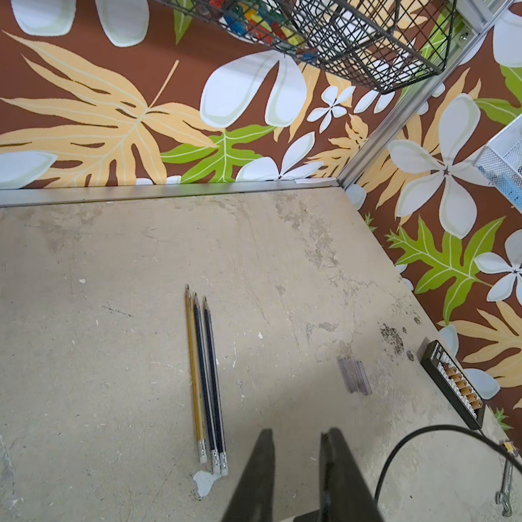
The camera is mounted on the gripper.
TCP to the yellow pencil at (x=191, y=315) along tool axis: 25.9 centimetres
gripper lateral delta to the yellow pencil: left by 13.0 centimetres
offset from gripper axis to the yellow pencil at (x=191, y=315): left by 13.0 centimetres / down by 13.7 centimetres
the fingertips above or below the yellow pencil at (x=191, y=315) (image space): below
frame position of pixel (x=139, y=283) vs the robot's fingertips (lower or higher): higher
